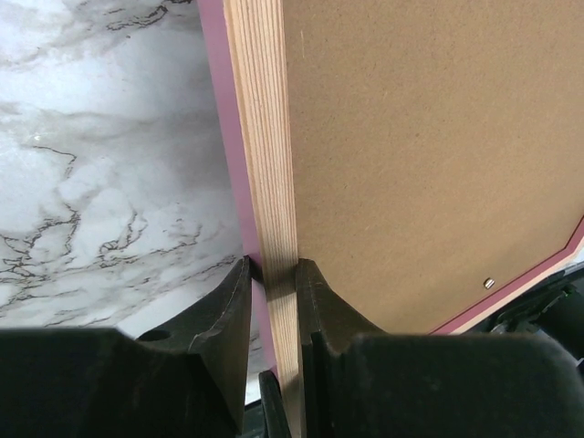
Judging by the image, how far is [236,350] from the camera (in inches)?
4.03

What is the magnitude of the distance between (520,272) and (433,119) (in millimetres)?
237

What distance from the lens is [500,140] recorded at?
0.682ft

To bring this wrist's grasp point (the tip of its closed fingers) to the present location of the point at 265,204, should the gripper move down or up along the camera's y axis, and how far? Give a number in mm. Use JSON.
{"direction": "up", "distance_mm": 25}

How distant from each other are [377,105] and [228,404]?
4.98 inches

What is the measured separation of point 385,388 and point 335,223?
14.2 centimetres

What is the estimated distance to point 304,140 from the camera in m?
0.144

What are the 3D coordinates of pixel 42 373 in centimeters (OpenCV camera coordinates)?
(-2.2, 1.3, 3.1)

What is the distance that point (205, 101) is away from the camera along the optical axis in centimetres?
14.9

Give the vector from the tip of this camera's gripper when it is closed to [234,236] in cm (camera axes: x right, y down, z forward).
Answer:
(-2.7, -1.1, 4.7)

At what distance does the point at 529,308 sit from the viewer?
42.7cm

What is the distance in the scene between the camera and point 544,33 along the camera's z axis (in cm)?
17.9

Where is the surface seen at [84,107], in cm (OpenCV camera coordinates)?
(-7.9, -4.3, 13.2)

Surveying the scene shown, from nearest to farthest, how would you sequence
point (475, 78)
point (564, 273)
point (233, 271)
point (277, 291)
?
1. point (233, 271)
2. point (277, 291)
3. point (475, 78)
4. point (564, 273)

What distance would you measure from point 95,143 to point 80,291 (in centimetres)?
8.0

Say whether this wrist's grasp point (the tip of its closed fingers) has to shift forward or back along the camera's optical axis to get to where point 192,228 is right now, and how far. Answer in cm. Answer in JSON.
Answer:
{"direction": "forward", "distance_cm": 3.3}

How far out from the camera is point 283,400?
18.9cm

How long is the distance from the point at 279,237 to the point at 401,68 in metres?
0.087

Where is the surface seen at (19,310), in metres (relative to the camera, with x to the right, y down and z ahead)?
(-0.133, 0.042, 0.170)

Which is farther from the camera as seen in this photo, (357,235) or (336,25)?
(357,235)

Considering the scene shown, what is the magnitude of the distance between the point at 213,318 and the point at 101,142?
98mm

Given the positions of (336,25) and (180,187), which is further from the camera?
(180,187)

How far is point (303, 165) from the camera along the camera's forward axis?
0.490 feet

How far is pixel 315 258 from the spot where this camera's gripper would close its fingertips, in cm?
3.5

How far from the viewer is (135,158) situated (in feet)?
0.494

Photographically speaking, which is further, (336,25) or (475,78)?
(475,78)

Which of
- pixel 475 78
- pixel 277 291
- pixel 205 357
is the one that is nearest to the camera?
pixel 205 357
